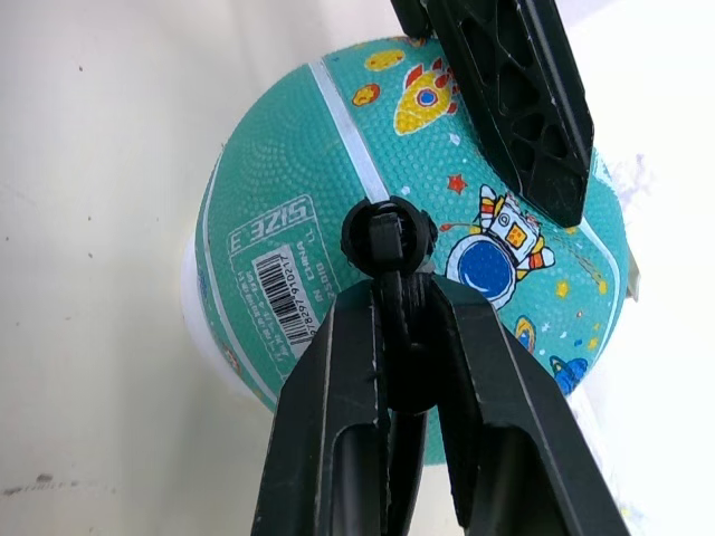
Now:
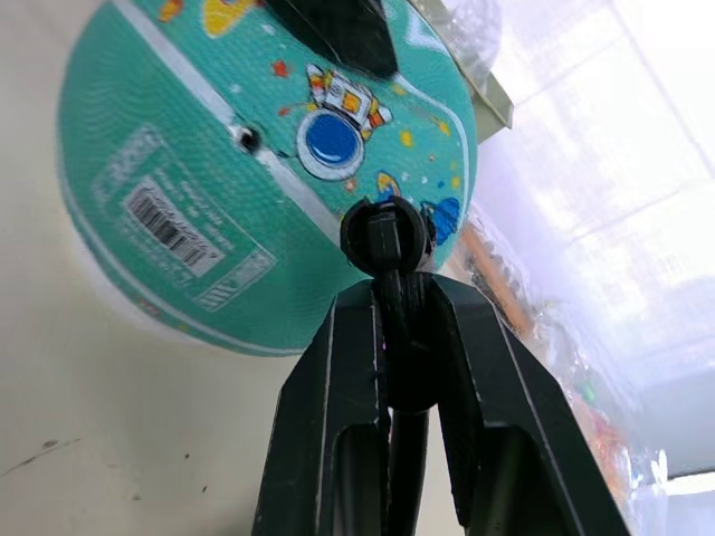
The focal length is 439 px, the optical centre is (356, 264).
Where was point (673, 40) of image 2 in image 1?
out of view
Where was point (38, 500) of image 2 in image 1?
out of view
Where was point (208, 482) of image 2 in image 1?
out of view
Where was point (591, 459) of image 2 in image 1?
on the gripper
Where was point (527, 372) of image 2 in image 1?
on the gripper
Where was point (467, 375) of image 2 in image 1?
on the gripper
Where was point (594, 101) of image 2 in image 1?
out of view
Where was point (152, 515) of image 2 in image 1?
out of view
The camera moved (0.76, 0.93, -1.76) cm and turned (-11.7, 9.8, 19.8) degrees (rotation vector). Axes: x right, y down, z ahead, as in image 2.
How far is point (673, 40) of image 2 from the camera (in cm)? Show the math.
Same point in image 1: out of view, so can't triangulate
Depth by eye ≈ 59.4 cm
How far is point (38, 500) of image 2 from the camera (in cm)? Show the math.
Same point in image 1: out of view, so can't triangulate
Depth by eye ≈ 14.2 cm
